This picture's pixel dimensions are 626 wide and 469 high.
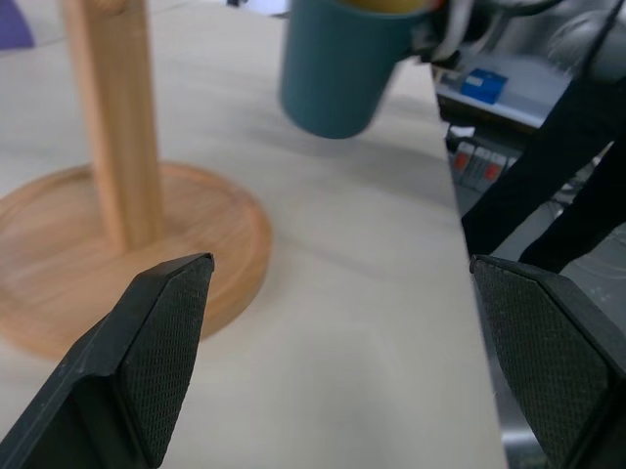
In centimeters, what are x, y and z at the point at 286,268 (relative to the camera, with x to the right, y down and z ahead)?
(-1.5, 1.7, 20.9)

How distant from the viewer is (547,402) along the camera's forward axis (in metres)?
0.069

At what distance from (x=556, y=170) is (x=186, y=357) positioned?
102.1cm

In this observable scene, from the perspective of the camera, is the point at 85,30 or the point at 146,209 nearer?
the point at 85,30

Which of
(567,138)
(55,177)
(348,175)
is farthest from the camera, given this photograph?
(567,138)

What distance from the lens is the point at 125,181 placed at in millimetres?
156

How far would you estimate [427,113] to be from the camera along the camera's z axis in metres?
0.428

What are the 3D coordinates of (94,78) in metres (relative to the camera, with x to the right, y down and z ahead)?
(-0.073, -0.053, 0.127)

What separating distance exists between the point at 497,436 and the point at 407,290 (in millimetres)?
81

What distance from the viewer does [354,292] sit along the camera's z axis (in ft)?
0.668

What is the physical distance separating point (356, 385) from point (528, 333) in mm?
100

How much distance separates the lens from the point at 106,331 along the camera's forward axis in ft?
0.209

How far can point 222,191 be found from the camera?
9.04 inches

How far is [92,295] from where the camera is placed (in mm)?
164

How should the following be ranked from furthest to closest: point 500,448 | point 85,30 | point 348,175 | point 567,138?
point 567,138
point 348,175
point 500,448
point 85,30

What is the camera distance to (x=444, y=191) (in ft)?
1.001

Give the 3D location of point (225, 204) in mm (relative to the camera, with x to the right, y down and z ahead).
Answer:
(-50, -18, 222)

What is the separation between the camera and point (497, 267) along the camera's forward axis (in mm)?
93

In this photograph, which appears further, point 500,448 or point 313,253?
point 313,253

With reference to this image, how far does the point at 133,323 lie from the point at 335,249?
168mm

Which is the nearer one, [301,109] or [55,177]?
[55,177]

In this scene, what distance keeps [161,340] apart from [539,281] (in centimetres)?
7.4

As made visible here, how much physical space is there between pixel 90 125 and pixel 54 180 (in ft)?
0.276
